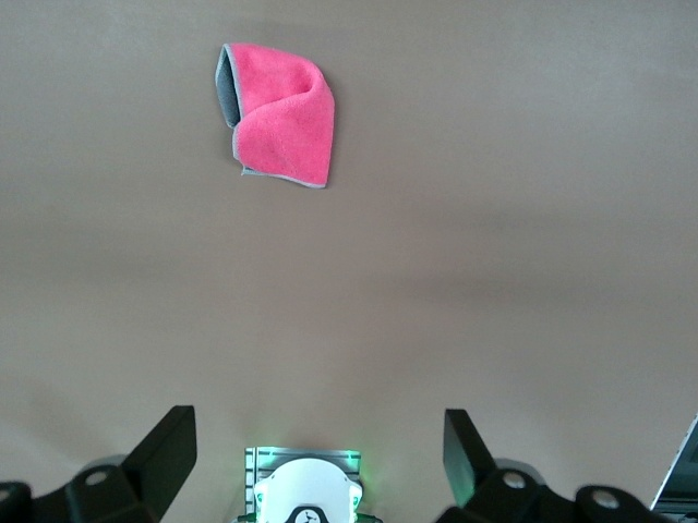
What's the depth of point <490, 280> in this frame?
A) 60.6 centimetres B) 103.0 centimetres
A

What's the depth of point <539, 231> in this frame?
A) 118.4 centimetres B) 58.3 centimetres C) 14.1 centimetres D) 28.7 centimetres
B

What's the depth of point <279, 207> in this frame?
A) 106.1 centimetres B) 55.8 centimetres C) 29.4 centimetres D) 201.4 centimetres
B

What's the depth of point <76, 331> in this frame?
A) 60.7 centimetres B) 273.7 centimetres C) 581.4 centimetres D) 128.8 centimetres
A

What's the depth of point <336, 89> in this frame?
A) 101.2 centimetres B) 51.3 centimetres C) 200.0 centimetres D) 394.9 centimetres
B

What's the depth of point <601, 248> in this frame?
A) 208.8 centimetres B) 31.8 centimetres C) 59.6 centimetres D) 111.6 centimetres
C

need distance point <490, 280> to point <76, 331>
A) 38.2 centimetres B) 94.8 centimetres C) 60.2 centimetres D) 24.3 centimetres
C

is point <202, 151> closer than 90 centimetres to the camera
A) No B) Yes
B

